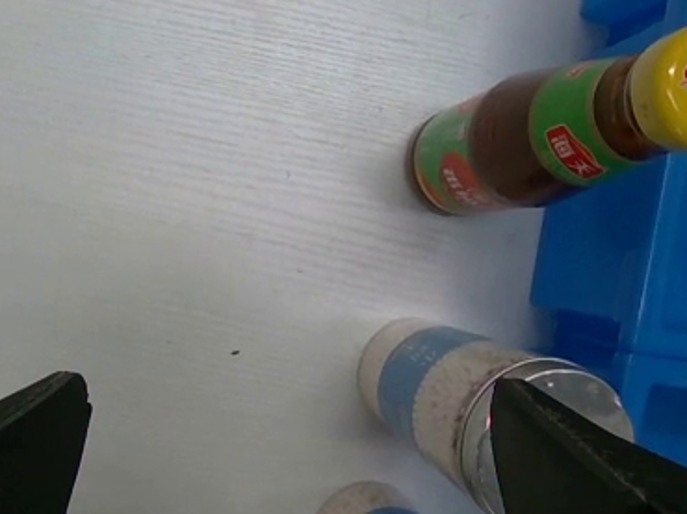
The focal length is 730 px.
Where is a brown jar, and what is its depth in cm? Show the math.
Pixel: (544, 136)
Opposite edges: (568, 68), (604, 177)
Size in the image = √((604 - 568)² + (177 - 68)²) = 115 px
Actual size ≈ 3.8 cm
Depth = focal length · actual size / size in the image = 730 · 3.8 / 115 = 24.1 cm
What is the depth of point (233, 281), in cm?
35.8
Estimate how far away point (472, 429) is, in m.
0.235
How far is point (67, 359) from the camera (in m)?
0.347
